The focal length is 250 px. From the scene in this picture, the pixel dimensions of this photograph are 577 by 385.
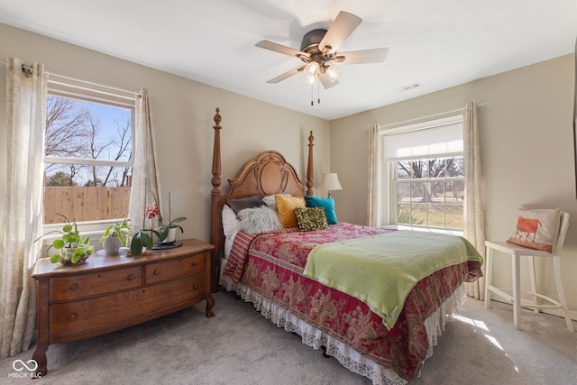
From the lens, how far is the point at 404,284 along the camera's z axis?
138 centimetres

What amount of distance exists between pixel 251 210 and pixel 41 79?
2.12 metres

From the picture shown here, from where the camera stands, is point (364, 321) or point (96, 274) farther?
point (96, 274)

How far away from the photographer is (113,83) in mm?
2455

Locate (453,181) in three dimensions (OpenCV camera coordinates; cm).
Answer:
(225, -15, 336)

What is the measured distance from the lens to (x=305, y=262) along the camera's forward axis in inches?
75.6

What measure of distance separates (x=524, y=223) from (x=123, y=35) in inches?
164

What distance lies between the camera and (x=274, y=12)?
72.3 inches

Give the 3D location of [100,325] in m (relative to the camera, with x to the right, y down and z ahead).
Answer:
(-1.37, 0.97, 1.78)

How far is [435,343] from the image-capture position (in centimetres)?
184

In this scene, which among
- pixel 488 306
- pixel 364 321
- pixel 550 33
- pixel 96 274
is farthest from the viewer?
pixel 488 306

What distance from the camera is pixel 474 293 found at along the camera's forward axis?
2879 mm

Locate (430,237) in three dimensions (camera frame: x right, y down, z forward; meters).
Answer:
(1.34, 0.42, 2.31)

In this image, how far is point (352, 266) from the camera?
160 centimetres

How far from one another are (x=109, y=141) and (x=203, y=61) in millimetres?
1273

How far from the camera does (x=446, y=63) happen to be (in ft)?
8.50

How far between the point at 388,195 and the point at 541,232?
1896 mm

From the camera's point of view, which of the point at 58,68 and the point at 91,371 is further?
the point at 58,68

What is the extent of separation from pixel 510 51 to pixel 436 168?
153 cm

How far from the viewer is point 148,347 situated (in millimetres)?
1903

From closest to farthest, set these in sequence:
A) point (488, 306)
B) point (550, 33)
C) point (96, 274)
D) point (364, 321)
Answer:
1. point (364, 321)
2. point (96, 274)
3. point (550, 33)
4. point (488, 306)

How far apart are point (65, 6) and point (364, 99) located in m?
3.30
